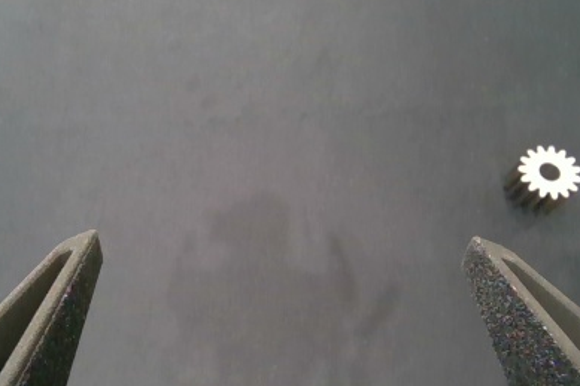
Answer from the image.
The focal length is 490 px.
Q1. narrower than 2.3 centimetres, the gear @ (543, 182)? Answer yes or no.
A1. no

